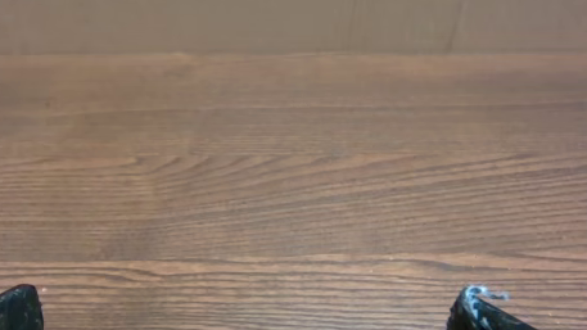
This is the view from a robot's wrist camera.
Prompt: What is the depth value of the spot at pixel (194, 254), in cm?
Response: The camera is 28.4 centimetres from the spot at pixel (194, 254).

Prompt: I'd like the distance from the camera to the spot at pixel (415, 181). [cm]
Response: 36.9 centimetres from the camera.

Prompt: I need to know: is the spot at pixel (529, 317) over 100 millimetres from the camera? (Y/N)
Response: Y.

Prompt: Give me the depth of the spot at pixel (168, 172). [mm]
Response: It's 355 millimetres away.

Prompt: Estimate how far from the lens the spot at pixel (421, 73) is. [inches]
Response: Roughly 21.8 inches.

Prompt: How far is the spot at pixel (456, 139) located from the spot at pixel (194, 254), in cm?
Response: They're about 28.5 centimetres apart.

